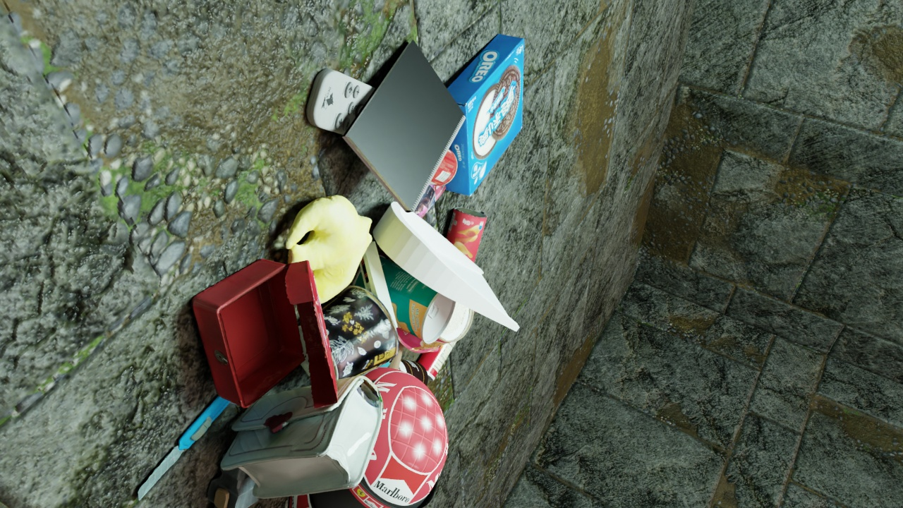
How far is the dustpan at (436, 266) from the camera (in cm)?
105.8
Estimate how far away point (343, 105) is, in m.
0.858
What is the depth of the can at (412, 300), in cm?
107.2
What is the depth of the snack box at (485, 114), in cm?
116.2
